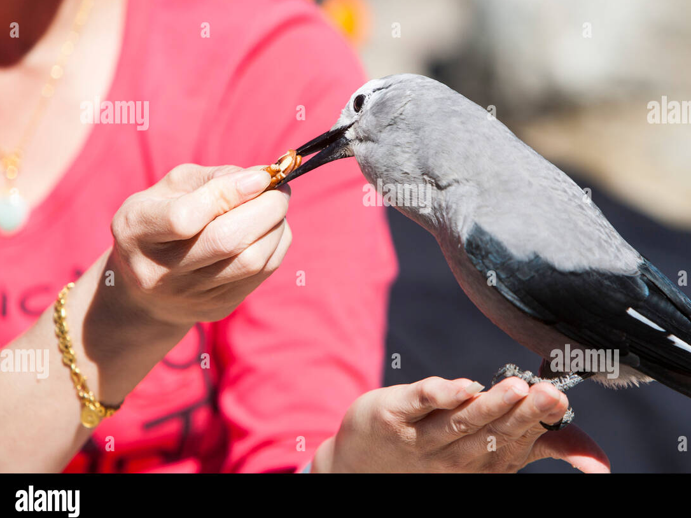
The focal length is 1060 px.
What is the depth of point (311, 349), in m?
0.59
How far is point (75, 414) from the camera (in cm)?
49.2
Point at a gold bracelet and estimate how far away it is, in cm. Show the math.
Position in the image: (75, 373)
Endpoints: (55, 301), (97, 425)
Apparent span = sqrt((97 - 55)^2 + (425 - 301)^2) = 131 px
Physical span ≈ 6.0 cm
Depth = focal length * physical span / apparent span = 1060 * 6.0 / 131 = 48.5 cm
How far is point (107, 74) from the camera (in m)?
0.60
